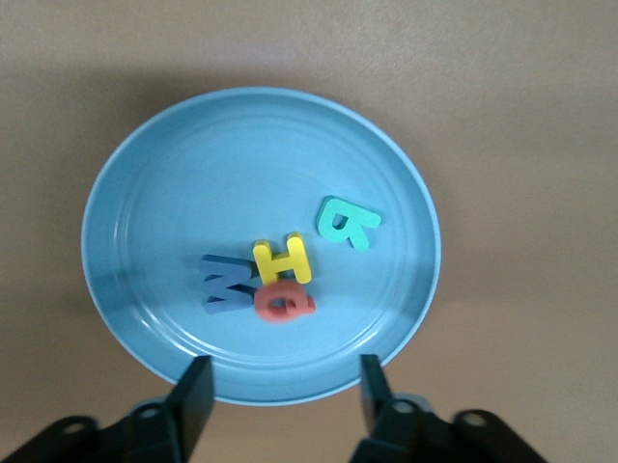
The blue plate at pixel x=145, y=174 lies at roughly twenty centimetres from the camera.
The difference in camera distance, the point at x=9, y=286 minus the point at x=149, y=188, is three centimetres.
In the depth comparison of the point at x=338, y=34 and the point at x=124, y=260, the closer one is the point at x=338, y=34.
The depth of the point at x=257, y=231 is twenty-two centimetres.
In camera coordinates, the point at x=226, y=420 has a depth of twenty-nine centimetres.
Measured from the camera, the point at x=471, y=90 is twenty centimetres away.
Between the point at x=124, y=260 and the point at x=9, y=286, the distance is eight centimetres.
